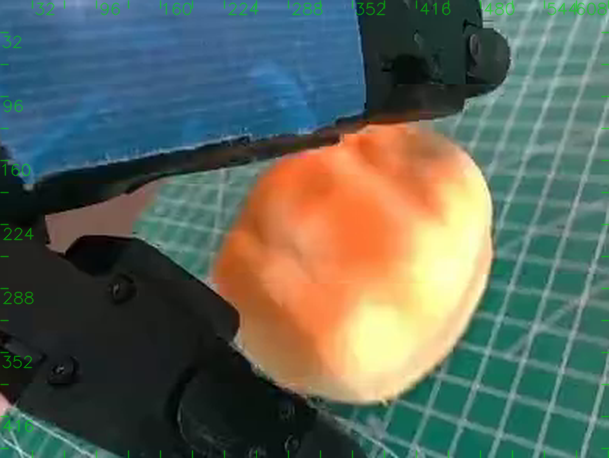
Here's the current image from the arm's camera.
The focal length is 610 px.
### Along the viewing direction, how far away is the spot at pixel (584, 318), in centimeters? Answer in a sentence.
That's 14.7 cm.

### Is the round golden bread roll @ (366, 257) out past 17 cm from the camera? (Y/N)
N.

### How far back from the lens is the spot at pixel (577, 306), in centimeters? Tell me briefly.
Maybe 15.0 cm.

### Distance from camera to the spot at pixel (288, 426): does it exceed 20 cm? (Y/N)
N.

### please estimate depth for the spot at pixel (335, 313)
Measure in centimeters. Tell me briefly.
Close to 13.6 cm.

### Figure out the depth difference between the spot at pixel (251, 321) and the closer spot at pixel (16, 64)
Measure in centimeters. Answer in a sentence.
The spot at pixel (251, 321) is 9.3 cm farther back.

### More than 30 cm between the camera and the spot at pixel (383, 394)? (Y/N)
N.

